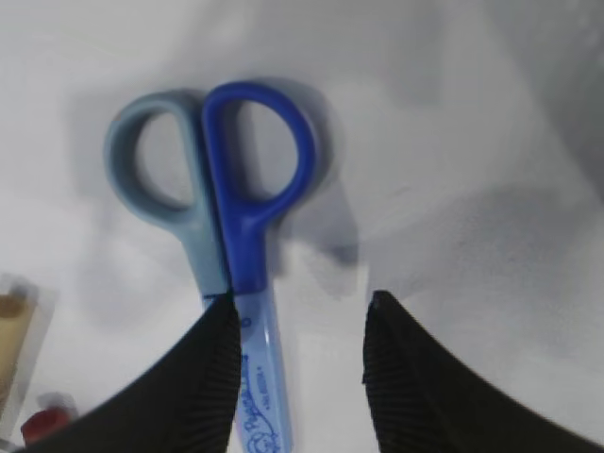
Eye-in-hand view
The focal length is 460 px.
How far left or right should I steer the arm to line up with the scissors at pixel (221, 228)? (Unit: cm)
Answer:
Left 2.0 cm.
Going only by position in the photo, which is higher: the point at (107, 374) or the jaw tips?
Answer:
The jaw tips.
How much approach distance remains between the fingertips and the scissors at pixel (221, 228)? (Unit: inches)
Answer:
Approximately 0.3 in.
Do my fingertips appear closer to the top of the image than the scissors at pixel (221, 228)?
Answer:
No.
